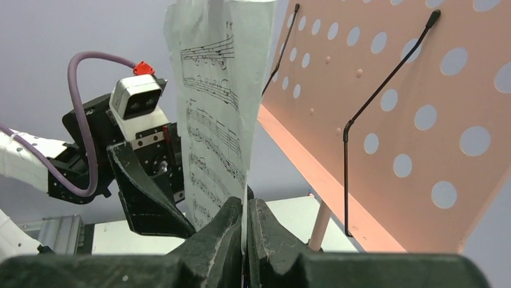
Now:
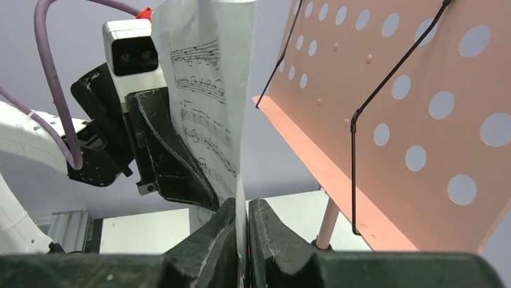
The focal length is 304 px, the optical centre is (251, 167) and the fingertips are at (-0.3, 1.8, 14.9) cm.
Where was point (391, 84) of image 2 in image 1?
[379, 97]
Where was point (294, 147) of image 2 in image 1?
[288, 153]
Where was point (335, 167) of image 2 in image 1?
[327, 173]
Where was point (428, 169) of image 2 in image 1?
[414, 176]
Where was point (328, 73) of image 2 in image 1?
[320, 84]
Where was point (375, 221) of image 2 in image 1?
[365, 224]
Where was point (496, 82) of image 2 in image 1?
[473, 99]
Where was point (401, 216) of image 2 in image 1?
[389, 219]
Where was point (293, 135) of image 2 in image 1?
[287, 142]
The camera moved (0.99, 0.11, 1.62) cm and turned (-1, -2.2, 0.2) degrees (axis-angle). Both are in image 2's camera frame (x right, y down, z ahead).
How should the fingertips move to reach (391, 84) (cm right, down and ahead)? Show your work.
Same point in image 1: (379, 97)
Lens distortion: small
With the camera's turn undone = (379, 97) rotated by (1, 2.2, -0.2) degrees = (393, 90)
Parallax in y = 90 - 84 = 6 px, too small to triangulate
Estimated depth ~ 26.1 cm
Right of the camera = (x - centre x) * depth / focal length = (391 - 251) * 26.1 / 304 = 12.0 cm
Down from the camera = (y - centre y) * depth / focal length = (84 - 167) * 26.1 / 304 = -7.1 cm
From the fingertips = (right, down, depth) - fingertips = (12.0, -7.1, 26.1) - (-0.3, 1.8, 14.9) = (12.3, -8.9, 11.2) cm
Is that point where the fingertips would close? no
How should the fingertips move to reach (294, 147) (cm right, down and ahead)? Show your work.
Same point in image 1: (288, 153)
Lens distortion: small
With the camera's turn undone = (288, 153) rotated by (1, 2.2, -0.2) degrees = (300, 147)
Parallax in x = 300 - 294 = 6 px, too small to triangulate
Estimated depth ~ 37.0 cm
Right of the camera = (x - centre x) * depth / focal length = (294 - 251) * 37.0 / 304 = 5.2 cm
Down from the camera = (y - centre y) * depth / focal length = (147 - 167) * 37.0 / 304 = -2.4 cm
From the fingertips = (right, down, depth) - fingertips = (5.2, -2.4, 37.0) - (-0.3, 1.8, 14.9) = (5.5, -4.2, 22.1) cm
Is that point where the fingertips would close? no
